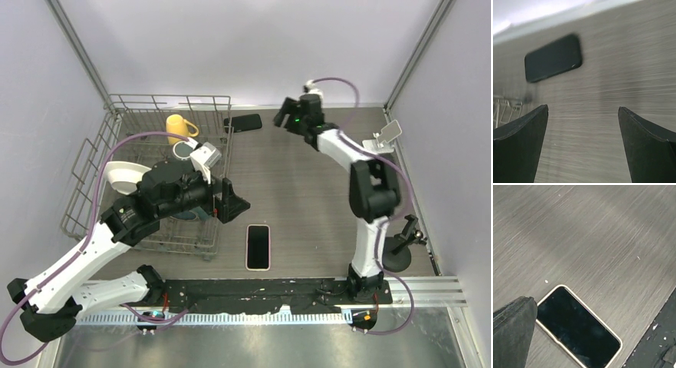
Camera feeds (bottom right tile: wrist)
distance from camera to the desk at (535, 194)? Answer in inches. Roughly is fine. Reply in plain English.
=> In camera coordinates, the desk at (535, 194) has a depth of 19 in.
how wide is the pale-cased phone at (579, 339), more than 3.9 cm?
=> yes
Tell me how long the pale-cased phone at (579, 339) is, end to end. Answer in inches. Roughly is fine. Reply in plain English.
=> Based on the photo, the length of the pale-cased phone at (579, 339) is estimated at 6 in.
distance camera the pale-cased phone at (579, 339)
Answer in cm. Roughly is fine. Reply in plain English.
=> From the lens, the pale-cased phone at (579, 339) is about 43 cm away.
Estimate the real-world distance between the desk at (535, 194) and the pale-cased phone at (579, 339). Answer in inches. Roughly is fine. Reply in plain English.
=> Straight-line distance, the desk at (535, 194) to the pale-cased phone at (579, 339): 11 in.
